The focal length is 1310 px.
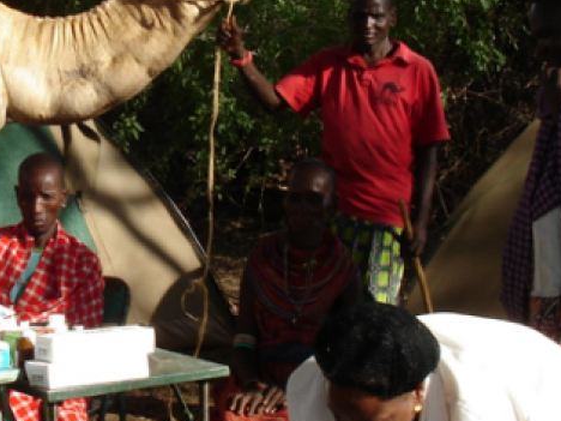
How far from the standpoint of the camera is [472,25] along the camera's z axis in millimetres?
8336

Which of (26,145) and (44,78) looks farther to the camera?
(26,145)

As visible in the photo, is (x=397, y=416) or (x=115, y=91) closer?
(x=397, y=416)

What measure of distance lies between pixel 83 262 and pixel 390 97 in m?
1.44

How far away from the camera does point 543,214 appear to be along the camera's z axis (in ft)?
14.0

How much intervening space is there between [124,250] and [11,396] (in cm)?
255

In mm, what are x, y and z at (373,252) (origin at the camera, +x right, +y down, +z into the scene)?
(344, 156, 5095)

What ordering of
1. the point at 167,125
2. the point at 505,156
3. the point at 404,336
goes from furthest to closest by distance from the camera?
the point at 167,125 > the point at 505,156 > the point at 404,336

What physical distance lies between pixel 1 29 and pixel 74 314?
1.64 m

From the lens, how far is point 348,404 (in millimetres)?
2459

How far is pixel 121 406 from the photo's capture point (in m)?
4.38

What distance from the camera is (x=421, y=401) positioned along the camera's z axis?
8.40ft

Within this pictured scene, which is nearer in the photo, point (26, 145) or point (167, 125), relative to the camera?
point (26, 145)

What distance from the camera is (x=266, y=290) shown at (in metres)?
4.39

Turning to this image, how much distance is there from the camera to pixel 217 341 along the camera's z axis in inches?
272

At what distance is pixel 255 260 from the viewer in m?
4.44

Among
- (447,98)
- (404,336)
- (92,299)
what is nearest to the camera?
(404,336)

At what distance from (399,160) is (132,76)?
47.2 inches

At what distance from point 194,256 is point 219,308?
30 cm

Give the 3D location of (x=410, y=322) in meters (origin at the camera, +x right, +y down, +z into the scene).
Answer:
(0.23, 0.20, 2.44)

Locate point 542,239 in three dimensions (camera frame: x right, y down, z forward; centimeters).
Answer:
(80, 8, 424)

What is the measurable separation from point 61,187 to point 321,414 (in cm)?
200

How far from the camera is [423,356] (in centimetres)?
243
